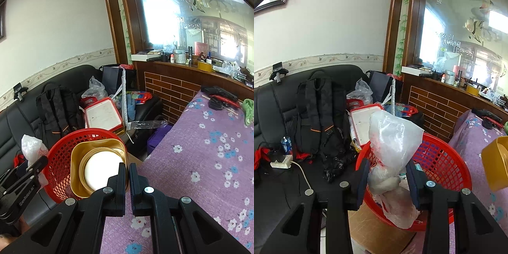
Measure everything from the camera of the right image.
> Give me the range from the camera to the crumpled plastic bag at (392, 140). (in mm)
approximately 92 millimeters
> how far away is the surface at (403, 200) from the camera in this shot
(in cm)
approximately 9.4 centimeters
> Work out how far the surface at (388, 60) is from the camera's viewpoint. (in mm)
approximately 1194 millimeters
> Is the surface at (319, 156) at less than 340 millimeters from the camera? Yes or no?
no
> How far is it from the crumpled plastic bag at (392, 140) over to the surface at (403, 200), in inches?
approximately 2.3 inches
